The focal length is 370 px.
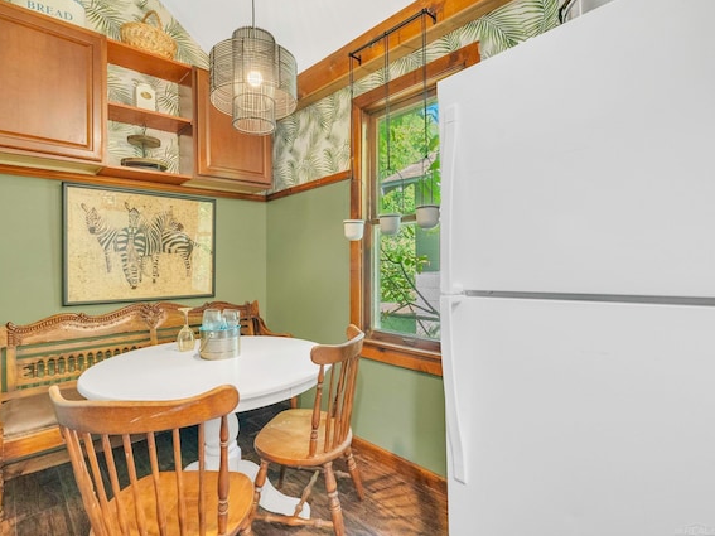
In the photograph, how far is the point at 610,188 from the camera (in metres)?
0.86

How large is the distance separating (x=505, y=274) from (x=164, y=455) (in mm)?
2406

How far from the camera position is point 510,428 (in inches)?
40.0

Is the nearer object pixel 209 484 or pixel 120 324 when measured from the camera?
pixel 209 484

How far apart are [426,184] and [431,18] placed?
0.84 m

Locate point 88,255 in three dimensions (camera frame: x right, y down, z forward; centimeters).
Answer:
(-173, -8, 233)

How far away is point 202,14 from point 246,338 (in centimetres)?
229

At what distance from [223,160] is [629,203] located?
8.03ft

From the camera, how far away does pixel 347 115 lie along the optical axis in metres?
2.54

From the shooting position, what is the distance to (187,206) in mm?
2788

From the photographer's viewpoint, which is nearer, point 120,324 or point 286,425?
point 286,425

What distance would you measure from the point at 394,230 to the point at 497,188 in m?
1.01

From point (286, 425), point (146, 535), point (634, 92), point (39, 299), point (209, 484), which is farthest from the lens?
point (39, 299)

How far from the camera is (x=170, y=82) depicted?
2.69 metres

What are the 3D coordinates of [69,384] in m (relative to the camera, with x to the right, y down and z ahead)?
(-1.66, 0.67, 2.08)

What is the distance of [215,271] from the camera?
9.67 ft

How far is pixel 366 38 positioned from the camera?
7.45 ft

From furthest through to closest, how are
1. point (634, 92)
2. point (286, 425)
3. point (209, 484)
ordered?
point (286, 425) > point (209, 484) > point (634, 92)

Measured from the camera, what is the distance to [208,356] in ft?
5.81

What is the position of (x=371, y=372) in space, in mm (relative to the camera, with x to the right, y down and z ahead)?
(83, 664, 2376)

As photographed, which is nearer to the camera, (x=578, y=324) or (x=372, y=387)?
(x=578, y=324)

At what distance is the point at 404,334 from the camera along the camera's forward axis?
91.2 inches

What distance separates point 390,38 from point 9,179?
2.35m
